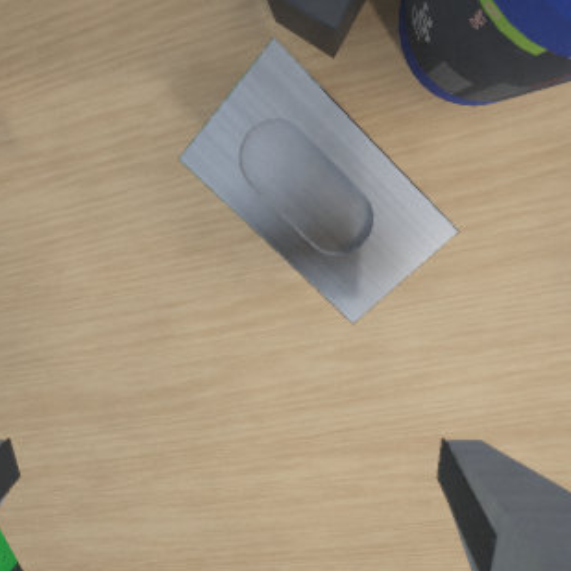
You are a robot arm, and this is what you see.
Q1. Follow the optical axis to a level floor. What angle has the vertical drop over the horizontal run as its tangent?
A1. 72°

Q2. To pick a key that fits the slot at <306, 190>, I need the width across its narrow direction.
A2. 1.9 centimeters

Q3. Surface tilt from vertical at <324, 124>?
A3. 90°

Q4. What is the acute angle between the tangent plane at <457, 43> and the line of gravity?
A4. 0°

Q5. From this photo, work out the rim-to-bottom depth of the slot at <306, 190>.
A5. 0.3 centimeters

